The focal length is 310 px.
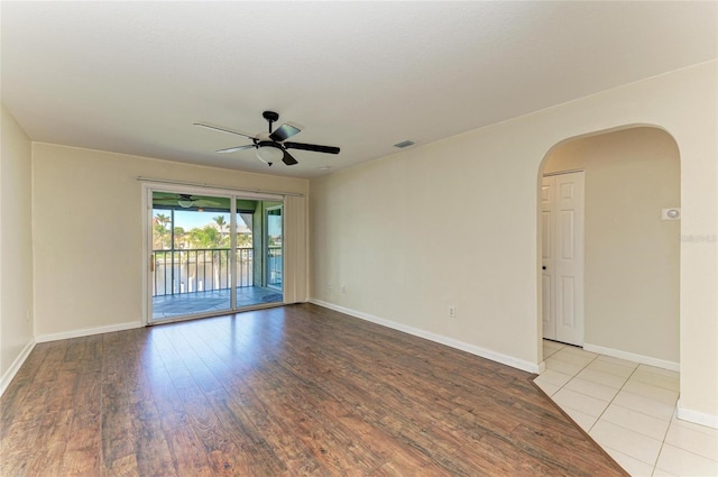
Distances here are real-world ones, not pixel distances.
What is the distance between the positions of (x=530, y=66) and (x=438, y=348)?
2.97m

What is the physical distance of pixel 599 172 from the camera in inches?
135

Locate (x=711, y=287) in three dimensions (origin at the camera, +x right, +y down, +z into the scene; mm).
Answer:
(2443, 342, 2123)

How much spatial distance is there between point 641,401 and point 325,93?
3.58 m

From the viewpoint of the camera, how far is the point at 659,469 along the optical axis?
174 cm

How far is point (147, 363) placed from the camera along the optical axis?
3.25 m

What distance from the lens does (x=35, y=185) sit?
388cm

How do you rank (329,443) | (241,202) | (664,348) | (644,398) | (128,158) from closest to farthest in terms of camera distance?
(329,443) → (644,398) → (664,348) → (128,158) → (241,202)

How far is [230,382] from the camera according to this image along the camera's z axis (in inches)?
111

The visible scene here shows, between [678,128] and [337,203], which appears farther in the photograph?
[337,203]

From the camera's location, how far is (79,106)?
110 inches

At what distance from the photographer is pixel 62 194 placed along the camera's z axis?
406 cm

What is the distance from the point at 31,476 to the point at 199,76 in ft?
8.72

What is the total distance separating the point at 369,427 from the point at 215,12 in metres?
2.71

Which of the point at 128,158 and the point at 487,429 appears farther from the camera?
the point at 128,158

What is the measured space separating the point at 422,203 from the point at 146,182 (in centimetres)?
410

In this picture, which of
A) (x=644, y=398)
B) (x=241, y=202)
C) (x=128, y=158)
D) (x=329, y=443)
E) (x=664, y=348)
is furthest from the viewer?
(x=241, y=202)

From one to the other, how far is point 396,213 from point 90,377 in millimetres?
3885

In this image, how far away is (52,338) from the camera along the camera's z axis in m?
3.96

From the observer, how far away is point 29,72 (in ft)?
7.27

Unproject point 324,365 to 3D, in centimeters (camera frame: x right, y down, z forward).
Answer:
(-36, 132, 320)

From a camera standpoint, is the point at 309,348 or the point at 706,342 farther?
the point at 309,348

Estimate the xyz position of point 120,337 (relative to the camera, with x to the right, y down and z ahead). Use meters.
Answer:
(-3.20, 1.32, 4.11)
